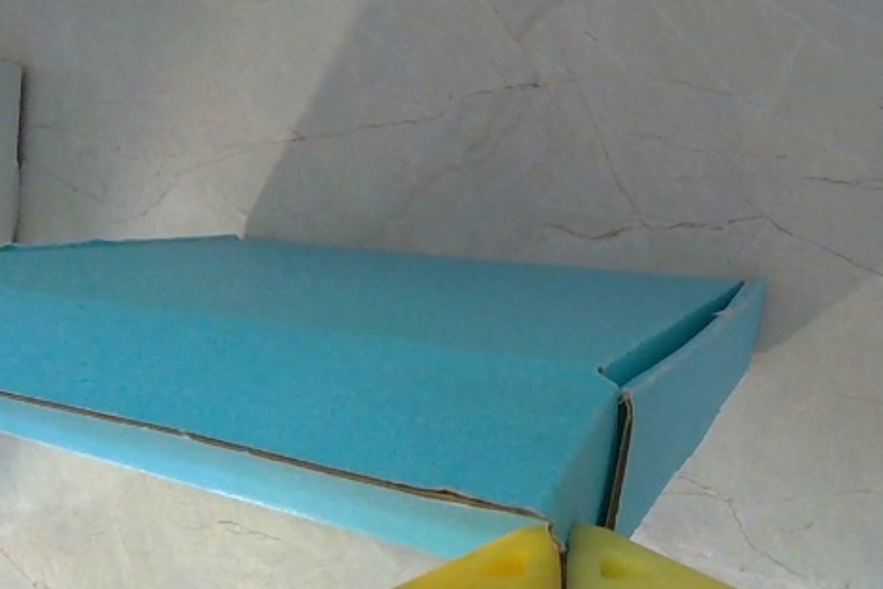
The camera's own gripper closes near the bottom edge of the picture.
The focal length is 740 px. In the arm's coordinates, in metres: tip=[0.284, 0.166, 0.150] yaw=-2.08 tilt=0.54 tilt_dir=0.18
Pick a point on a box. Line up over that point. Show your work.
Box: at (435, 405)
Where the gripper would land: (618, 506)
Offset right in the picture ≈ -0.025 m
Offset up in the picture ≈ 0.017 m
Picture right, in the arm's axes = (cos(yaw), sin(yaw)) = (cos(-2.08), sin(-2.08)) = (-0.487, -0.873)
Picture up, in the arm's axes = (-sin(yaw), cos(yaw)) = (0.873, -0.487)
Move = offset right × picture right + offset up × picture up = -0.025 × (-0.487, -0.873) + 0.017 × (0.873, -0.487) = (0.027, 0.014) m
Target = tip + move = (0.284, 0.166) + (0.027, 0.014) = (0.311, 0.180) m
Length of the move = √(0.027² + 0.014²) = 0.030 m
Lined up to begin with (within 0.02 m)? 0.030 ≥ 0.02, so no
